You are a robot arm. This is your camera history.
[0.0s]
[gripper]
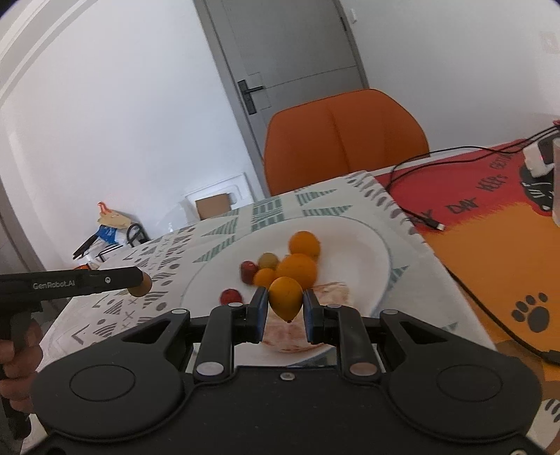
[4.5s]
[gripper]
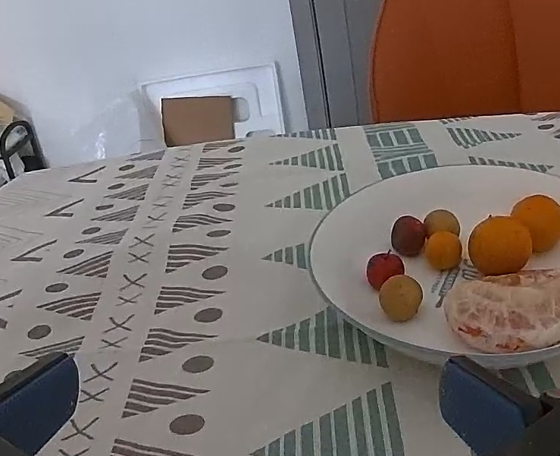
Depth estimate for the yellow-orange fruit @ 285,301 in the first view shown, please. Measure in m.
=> 0.12m
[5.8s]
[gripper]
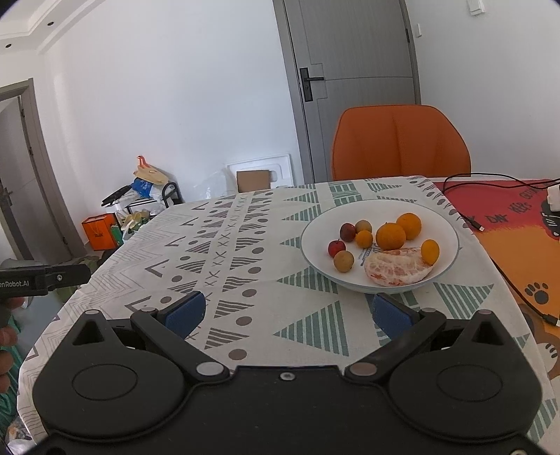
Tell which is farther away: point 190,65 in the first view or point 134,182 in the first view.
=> Point 134,182 in the first view
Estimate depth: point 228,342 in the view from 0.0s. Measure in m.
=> 0.07m
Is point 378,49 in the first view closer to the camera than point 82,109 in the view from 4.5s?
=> Yes
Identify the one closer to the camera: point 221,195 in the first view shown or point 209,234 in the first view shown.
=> Point 209,234 in the first view shown
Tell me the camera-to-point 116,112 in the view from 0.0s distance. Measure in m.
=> 1.42m
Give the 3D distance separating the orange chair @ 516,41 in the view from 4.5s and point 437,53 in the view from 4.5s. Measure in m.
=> 0.15m
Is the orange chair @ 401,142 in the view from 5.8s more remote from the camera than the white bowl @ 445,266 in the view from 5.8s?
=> Yes
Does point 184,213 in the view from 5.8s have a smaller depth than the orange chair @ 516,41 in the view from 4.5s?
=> Yes
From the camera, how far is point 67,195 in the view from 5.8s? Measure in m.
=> 1.92m
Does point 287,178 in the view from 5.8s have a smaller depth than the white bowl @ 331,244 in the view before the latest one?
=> No
